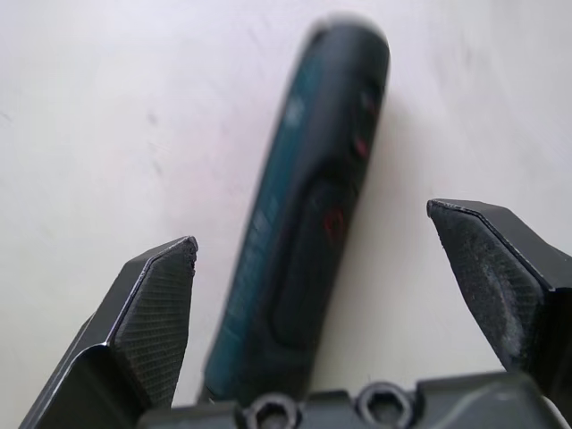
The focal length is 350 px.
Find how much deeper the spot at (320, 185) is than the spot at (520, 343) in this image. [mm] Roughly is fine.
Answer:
About 58 millimetres.
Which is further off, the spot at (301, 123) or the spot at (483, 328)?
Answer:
The farther one is the spot at (301, 123).
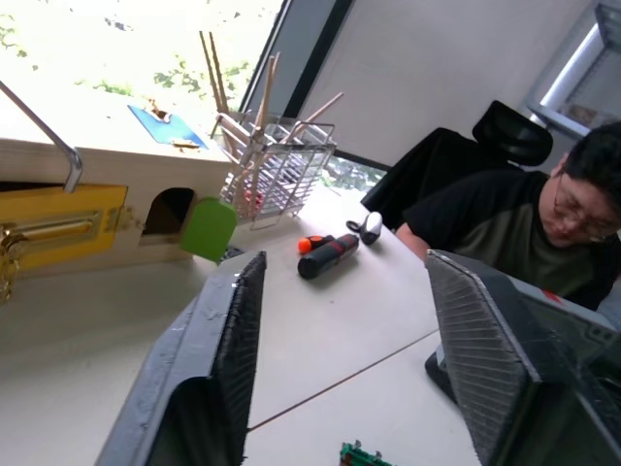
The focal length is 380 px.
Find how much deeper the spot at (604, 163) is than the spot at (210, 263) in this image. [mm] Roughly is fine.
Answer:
About 311 millimetres.
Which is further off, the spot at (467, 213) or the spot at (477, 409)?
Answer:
The farther one is the spot at (467, 213).
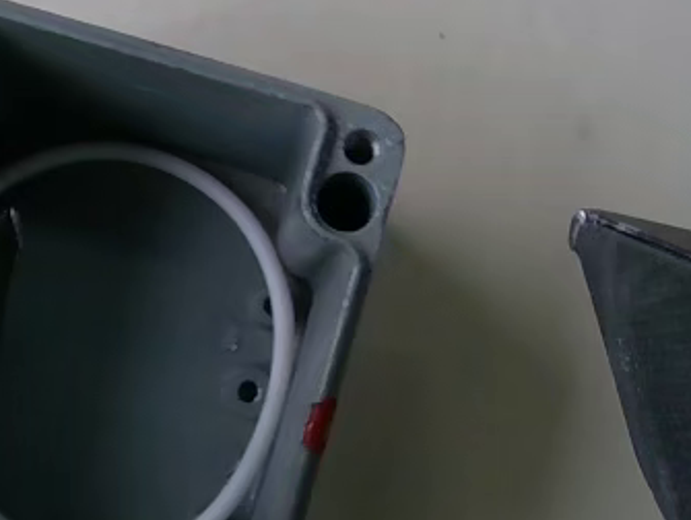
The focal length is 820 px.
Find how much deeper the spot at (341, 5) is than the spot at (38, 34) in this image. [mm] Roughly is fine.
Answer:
About 61 millimetres.
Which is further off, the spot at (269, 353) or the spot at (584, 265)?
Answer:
The farther one is the spot at (269, 353).
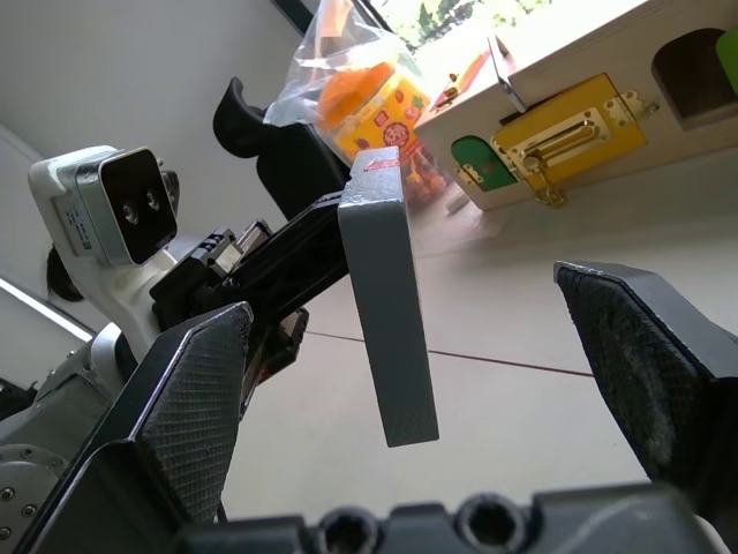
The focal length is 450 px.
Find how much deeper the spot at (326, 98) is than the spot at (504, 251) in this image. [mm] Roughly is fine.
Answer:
About 217 millimetres.
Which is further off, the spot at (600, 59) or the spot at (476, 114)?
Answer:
The farther one is the spot at (476, 114).
